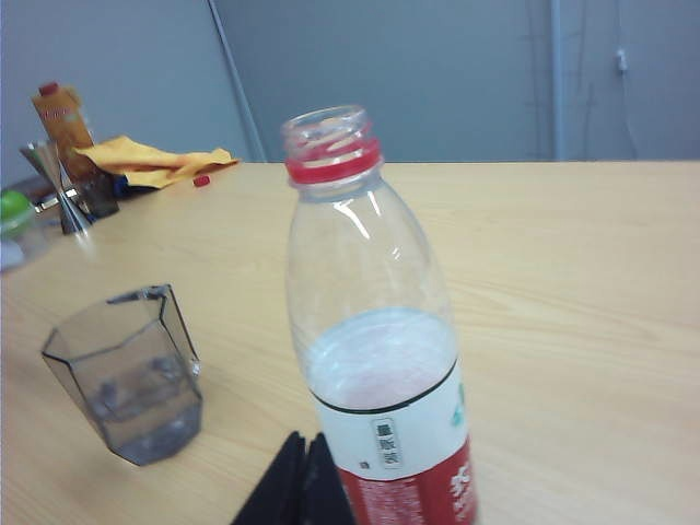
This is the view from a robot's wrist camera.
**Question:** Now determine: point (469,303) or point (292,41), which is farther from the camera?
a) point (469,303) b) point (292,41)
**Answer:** b

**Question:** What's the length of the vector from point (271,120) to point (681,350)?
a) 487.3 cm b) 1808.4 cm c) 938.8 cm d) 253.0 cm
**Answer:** d

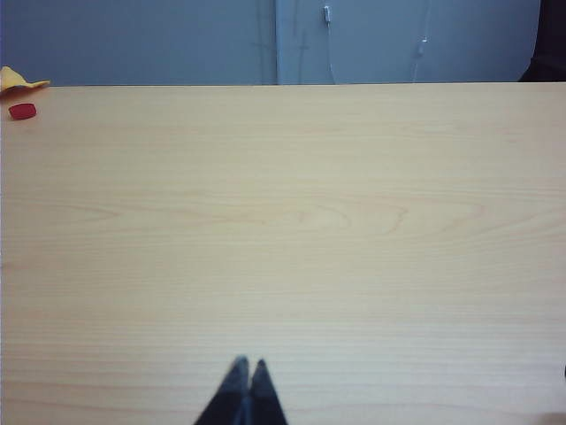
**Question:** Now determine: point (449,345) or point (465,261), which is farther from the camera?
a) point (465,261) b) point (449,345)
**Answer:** a

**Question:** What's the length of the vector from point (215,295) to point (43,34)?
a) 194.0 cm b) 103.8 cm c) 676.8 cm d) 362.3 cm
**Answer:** a

